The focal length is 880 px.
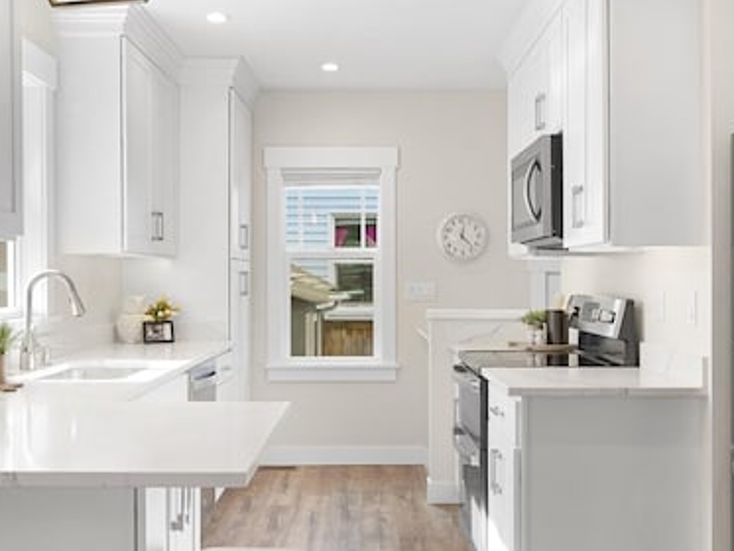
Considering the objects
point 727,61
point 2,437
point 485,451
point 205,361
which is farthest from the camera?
point 205,361

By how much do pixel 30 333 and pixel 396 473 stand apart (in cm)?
303

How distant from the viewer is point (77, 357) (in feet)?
12.8

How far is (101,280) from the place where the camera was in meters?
4.62

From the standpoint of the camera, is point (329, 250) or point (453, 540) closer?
point (453, 540)

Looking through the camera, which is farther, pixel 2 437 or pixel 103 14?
pixel 103 14

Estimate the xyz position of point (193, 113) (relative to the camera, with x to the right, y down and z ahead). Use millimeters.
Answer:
(-1006, -943, 5132)

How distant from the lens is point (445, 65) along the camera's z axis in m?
5.31

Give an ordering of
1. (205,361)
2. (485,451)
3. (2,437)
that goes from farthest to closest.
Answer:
(205,361) → (485,451) → (2,437)

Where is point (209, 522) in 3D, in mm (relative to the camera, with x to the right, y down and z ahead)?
(-815, 1278, 4583)

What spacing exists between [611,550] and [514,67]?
8.97 ft

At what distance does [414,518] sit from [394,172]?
2405 mm

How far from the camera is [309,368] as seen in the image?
5983 mm

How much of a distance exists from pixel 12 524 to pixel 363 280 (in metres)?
4.52

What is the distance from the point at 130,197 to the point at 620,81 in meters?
2.27

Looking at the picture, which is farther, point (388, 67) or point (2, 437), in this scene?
point (388, 67)

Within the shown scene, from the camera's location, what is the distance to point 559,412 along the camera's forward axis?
2.92 m

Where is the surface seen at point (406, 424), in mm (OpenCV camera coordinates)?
(268, 1012, 6034)

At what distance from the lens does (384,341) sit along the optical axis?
606 centimetres

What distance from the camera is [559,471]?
2916mm

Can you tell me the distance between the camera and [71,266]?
13.7 feet

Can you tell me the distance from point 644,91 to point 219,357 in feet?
8.64

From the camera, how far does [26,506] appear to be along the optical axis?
1767 mm
